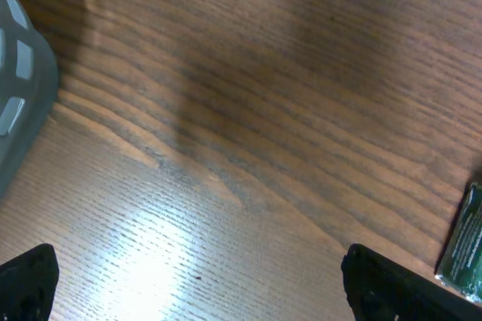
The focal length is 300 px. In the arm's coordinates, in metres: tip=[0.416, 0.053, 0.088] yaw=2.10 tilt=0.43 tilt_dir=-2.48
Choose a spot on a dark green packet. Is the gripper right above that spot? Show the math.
Dark green packet: at (461, 272)
Where the gripper would land: (205, 204)
Offset right in the picture ≈ 0.151 m
Offset up in the picture ≈ -0.034 m
Picture right, in the arm's axes = (cos(yaw), sin(yaw)) = (cos(2.10), sin(2.10)) = (-0.505, 0.863)
Picture up, in the arm's axes = (-sin(yaw), cos(yaw)) = (-0.863, -0.505)
Move = offset right × picture right + offset up × picture up = 0.151 × (-0.505, 0.863) + (-0.034) × (-0.863, -0.505) = (-0.047, 0.147) m
Goal = tip + move = (0.416, 0.053) + (-0.047, 0.147) = (0.369, 0.200) m
Length of the move = √((-0.047)² + 0.147²) = 0.154 m
Lined up (within 0.02 m)? 0.154 ≥ 0.02, so no
